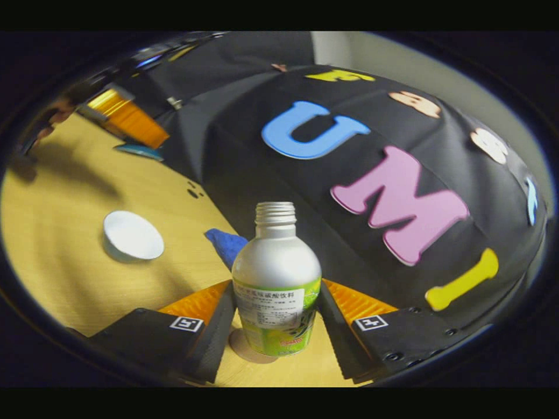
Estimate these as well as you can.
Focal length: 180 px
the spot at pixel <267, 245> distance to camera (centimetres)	11
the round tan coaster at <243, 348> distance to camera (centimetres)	15
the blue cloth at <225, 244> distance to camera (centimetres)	40
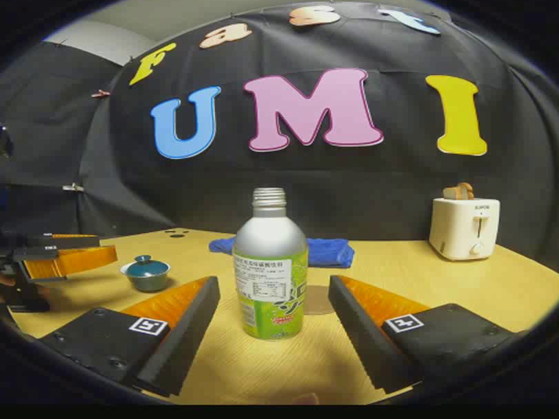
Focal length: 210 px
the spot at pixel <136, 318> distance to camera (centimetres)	7
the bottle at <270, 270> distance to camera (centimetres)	17
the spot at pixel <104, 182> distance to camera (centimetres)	56
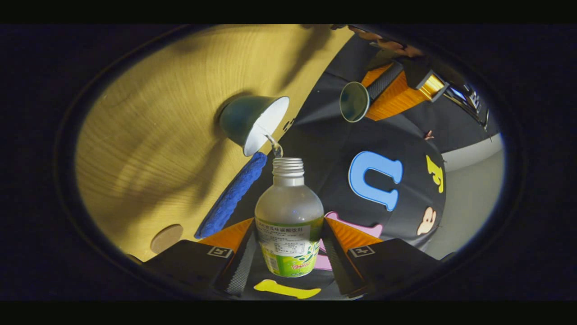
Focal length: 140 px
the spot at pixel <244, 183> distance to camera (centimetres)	34
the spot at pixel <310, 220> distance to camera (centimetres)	11
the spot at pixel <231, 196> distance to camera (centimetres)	32
